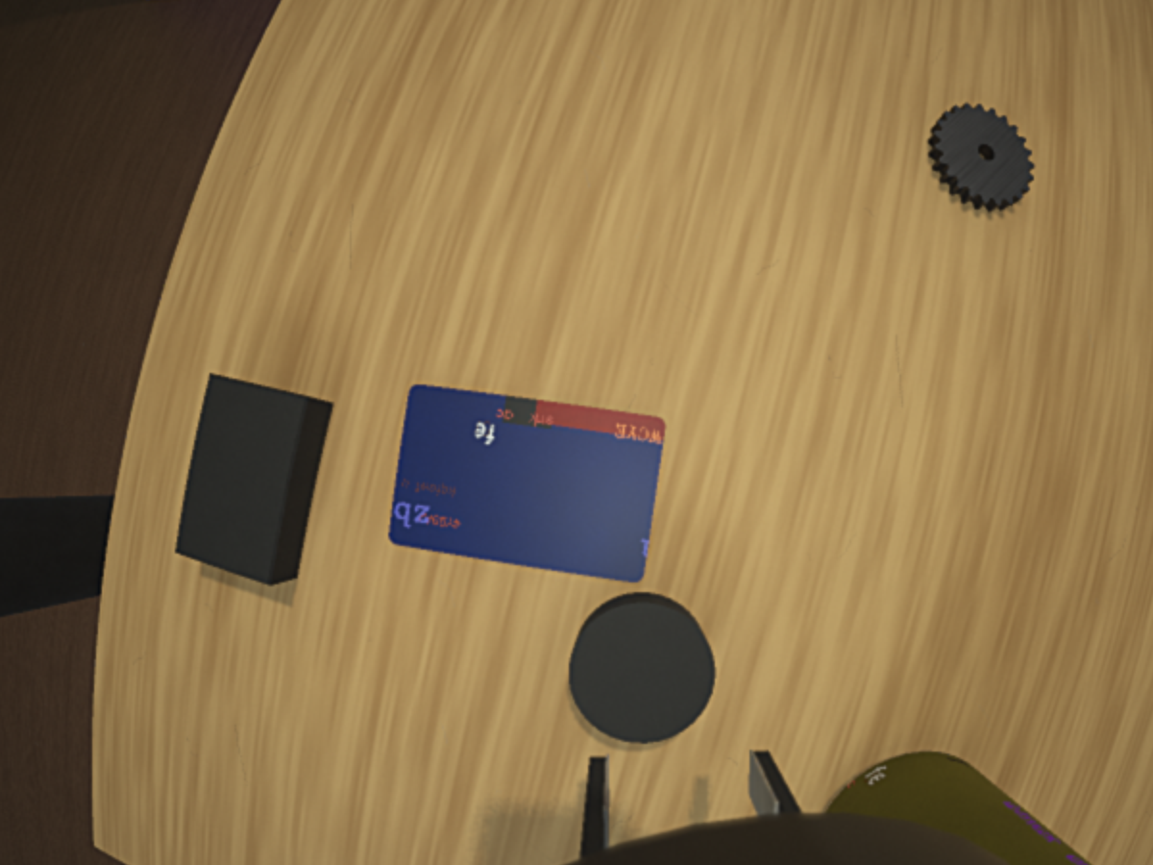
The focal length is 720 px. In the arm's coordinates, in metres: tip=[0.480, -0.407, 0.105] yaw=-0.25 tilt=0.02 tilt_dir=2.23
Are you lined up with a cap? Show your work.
Cap: at (640, 667)
Spot straight below the gripper: (668, 712)
Offset right in the picture ≈ -0.009 m
Offset up in the picture ≈ 0.014 m
Picture right, in the arm's axes = (cos(yaw), sin(yaw)) = (cos(-0.25), sin(-0.25)) = (0.969, -0.247)
Picture up, in the arm's axes = (-sin(yaw), cos(yaw)) = (0.247, 0.969)
Move = offset right × picture right + offset up × picture up = -0.009 × (0.969, -0.247) + 0.014 × (0.247, 0.969) = (-0.005, 0.016) m
Target = tip + move = (0.480, -0.407) + (-0.005, 0.016) = (0.475, -0.391) m
Distance to move = √((-0.005)² + 0.016²) = 0.017 m
Lined up (within 0.02 m)? 0.017 < 0.02, so yes
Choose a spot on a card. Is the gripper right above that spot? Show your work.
Card: at (527, 481)
Spot straight below the gripper: (668, 712)
Offset right in the picture ≈ -0.045 m
Offset up in the picture ≈ 0.070 m
Picture right, in the arm's axes = (cos(yaw), sin(yaw)) = (cos(-0.25), sin(-0.25)) = (0.969, -0.247)
Picture up, in the arm's axes = (-sin(yaw), cos(yaw)) = (0.247, 0.969)
Move = offset right × picture right + offset up × picture up = -0.045 × (0.969, -0.247) + 0.070 × (0.247, 0.969) = (-0.026, 0.079) m
Target = tip + move = (0.480, -0.407) + (-0.026, 0.079) = (0.454, -0.328) m
Distance to move = √((-0.026)² + 0.079²) = 0.083 m
Lined up (within 0.02 m)? 0.083 ≥ 0.02, so no
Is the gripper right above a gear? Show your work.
Gear: at (967, 166)
Spot straight below the gripper: (668, 712)
Offset right in the picture ≈ 0.112 m
Offset up in the picture ≈ 0.183 m
Picture right, in the arm's axes = (cos(yaw), sin(yaw)) = (cos(-0.25), sin(-0.25)) = (0.969, -0.247)
Picture up, in the arm's axes = (-sin(yaw), cos(yaw)) = (0.247, 0.969)
Move = offset right × picture right + offset up × picture up = 0.112 × (0.969, -0.247) + 0.183 × (0.247, 0.969) = (0.154, 0.150) m
Target = tip + move = (0.480, -0.407) + (0.154, 0.150) = (0.634, -0.257) m
Distance to move = √(0.154² + 0.150²) = 0.215 m
Lined up (within 0.02 m)? 0.215 ≥ 0.02, so no
